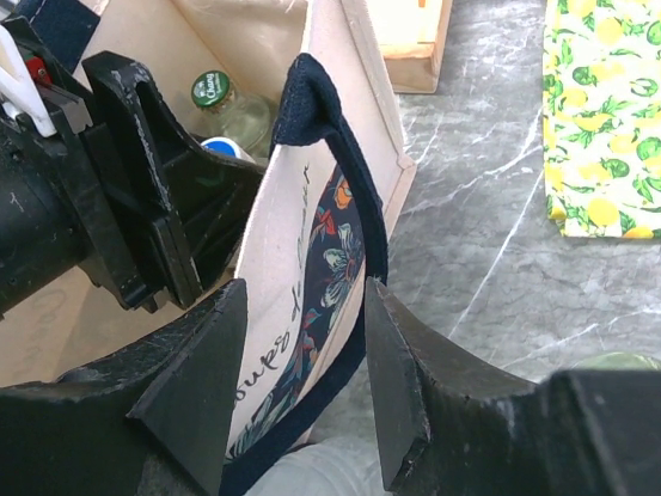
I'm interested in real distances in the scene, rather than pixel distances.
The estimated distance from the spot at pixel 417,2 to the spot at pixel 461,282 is 28cm.
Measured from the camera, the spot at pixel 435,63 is 41cm away.
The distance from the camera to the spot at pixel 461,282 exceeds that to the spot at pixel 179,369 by 30cm.
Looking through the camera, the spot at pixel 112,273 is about 17cm away.
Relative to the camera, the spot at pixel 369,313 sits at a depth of 13cm.
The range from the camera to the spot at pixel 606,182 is 36cm.
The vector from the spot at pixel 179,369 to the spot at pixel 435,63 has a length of 39cm.
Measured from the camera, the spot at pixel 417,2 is 46cm away.
